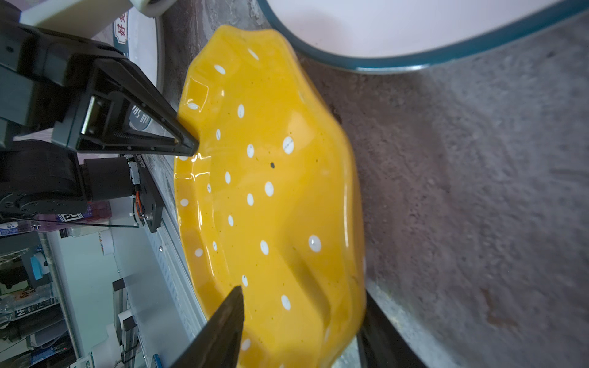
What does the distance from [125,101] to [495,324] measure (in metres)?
0.253

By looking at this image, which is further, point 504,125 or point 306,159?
point 306,159

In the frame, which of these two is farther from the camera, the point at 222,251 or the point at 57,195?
the point at 57,195

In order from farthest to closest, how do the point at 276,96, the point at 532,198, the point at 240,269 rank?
the point at 240,269, the point at 276,96, the point at 532,198

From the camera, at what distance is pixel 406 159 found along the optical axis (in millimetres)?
88

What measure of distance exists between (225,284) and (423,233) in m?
0.157

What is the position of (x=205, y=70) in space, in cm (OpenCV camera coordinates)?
(-6.4, -7.2, 14.6)

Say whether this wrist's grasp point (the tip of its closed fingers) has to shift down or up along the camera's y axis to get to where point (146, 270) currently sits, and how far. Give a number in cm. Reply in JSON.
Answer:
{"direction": "down", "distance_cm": 12.4}

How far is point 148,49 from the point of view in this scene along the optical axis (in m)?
0.259

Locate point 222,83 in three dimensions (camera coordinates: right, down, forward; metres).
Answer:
(-0.052, -0.063, 0.146)

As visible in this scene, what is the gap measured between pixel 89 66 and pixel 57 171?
8.82 inches

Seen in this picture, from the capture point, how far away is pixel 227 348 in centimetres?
7.7

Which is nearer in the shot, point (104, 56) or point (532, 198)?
point (532, 198)

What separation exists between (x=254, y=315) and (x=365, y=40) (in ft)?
0.551

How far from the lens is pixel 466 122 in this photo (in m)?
0.074

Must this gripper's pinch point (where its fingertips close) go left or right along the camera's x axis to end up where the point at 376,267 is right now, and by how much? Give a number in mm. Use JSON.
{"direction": "right", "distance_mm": 41}

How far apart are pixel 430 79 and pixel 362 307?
0.082 meters

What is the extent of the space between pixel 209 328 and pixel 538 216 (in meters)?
0.112

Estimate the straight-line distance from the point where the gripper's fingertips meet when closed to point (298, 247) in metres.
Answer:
0.026

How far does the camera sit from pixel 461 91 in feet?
0.241

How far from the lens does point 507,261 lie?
72 mm

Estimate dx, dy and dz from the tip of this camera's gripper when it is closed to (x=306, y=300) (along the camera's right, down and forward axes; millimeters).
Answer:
(7, 12, 19)

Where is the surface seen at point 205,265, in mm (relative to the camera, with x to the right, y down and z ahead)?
(-84, 74, 191)

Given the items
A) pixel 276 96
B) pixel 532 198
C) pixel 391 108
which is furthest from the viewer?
pixel 276 96

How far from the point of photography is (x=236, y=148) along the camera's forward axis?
0.485 feet

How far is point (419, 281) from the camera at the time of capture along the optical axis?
0.091 meters

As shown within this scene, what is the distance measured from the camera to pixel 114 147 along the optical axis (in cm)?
16.0
